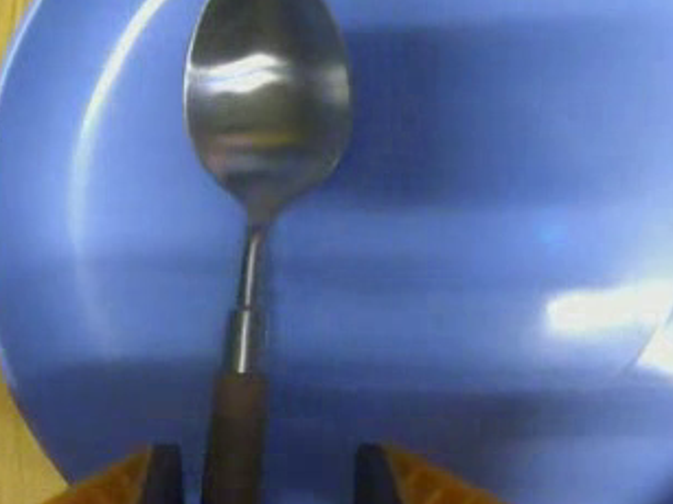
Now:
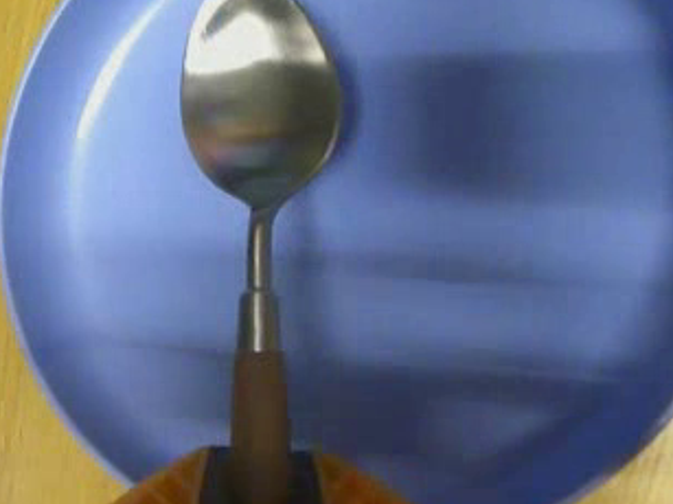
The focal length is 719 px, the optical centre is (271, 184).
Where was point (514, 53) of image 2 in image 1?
[629, 23]
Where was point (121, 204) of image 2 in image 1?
[143, 235]
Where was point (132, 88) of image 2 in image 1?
[141, 85]
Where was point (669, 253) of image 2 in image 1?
out of view
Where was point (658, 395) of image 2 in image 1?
out of view
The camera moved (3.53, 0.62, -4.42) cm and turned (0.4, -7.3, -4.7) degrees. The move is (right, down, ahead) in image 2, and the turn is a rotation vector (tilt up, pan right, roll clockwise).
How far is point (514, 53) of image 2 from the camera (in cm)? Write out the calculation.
Same point in image 1: (629, 23)
Lens distortion: too large to triangulate
Depth: about 17.0 cm
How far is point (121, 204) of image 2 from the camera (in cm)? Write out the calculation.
Same point in image 1: (143, 235)
Lens distortion: too large to triangulate
Depth: about 21.2 cm
